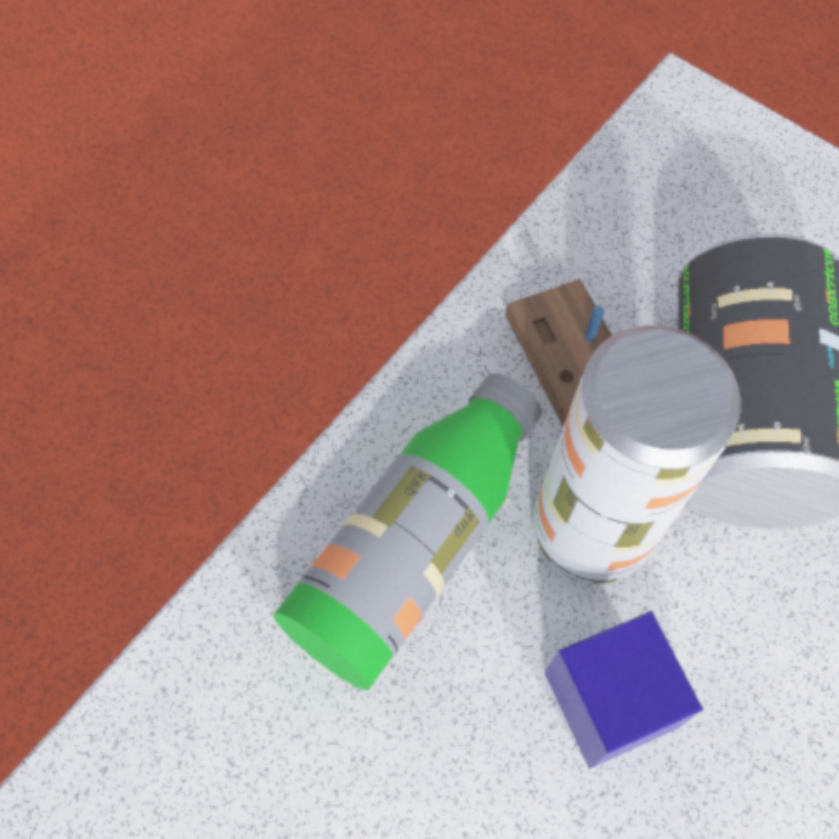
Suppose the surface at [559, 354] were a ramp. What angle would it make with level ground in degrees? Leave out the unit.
0
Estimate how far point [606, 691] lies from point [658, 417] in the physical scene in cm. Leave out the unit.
12
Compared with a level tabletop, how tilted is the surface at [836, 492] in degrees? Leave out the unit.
90
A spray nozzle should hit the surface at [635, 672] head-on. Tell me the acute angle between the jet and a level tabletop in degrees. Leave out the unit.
90
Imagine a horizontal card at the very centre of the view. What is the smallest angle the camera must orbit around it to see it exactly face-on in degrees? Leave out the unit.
25
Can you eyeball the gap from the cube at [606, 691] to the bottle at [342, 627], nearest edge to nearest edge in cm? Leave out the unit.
5
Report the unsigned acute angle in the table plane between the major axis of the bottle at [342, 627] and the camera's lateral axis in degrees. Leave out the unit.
55
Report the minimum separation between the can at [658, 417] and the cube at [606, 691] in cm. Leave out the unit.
2
